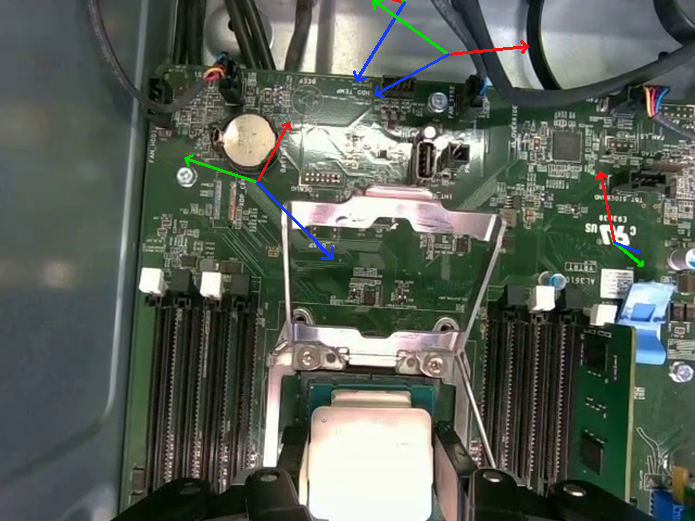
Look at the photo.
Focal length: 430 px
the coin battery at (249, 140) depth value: 0.16 m
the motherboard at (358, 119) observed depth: 0.17 m
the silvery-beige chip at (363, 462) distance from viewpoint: 0.15 m
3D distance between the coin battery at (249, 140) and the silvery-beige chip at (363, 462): 0.12 m
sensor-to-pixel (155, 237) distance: 0.16 m
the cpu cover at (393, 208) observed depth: 0.16 m
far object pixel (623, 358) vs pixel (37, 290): pixel (623, 358)
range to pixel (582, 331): 0.16 m
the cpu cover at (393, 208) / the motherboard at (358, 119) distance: 0.04 m
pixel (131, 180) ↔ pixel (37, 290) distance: 0.06 m
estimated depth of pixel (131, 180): 0.16 m
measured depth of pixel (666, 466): 0.16 m
